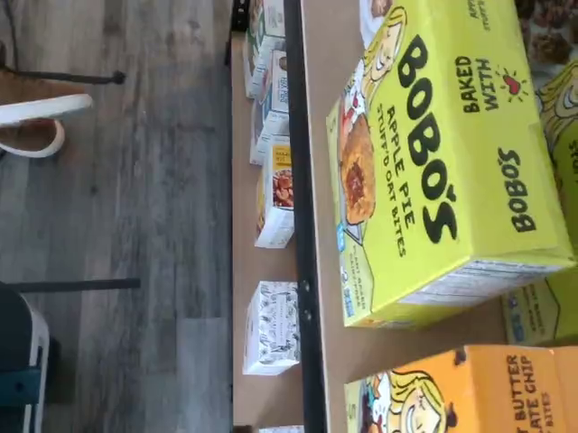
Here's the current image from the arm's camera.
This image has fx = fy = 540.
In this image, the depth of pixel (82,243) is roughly 106 centimeters.
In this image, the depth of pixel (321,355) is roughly 35 centimeters.
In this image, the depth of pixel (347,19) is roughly 44 centimeters.
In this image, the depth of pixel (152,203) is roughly 112 centimeters.
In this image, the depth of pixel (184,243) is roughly 110 centimeters.
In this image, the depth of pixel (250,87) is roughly 111 centimeters.
